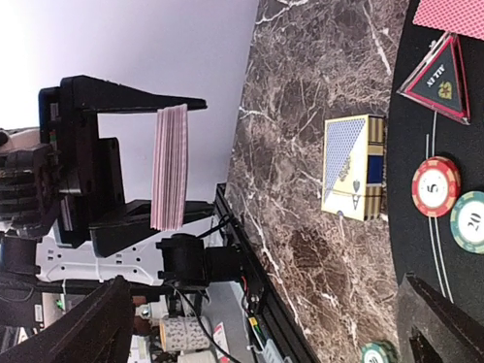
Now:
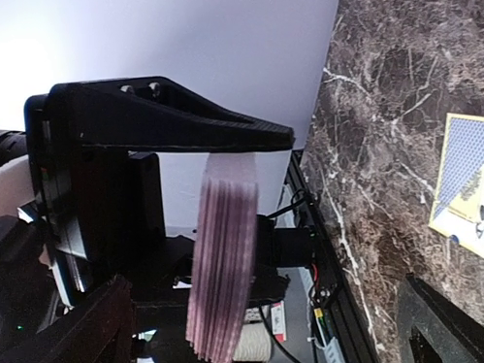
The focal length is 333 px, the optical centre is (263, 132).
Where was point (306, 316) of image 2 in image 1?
[243, 330]
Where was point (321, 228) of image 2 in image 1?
[246, 244]
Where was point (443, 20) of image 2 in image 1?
[323, 54]
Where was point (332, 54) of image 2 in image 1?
[245, 94]
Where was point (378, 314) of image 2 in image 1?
[300, 303]
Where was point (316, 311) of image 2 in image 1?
[251, 319]
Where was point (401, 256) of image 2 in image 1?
[309, 246]
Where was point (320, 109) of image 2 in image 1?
[238, 142]
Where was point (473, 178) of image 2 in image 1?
[346, 162]
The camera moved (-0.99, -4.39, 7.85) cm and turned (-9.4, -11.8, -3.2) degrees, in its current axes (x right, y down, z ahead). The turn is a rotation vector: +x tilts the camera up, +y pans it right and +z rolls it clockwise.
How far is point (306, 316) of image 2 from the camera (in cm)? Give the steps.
Match in image 1: (243, 330)
Lens distortion: too large to triangulate
Estimated depth ≈ 49.8 cm
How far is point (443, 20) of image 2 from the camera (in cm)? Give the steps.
Match in image 1: (323, 54)
Lens distortion: too large to triangulate
Estimated depth ≈ 25.3 cm
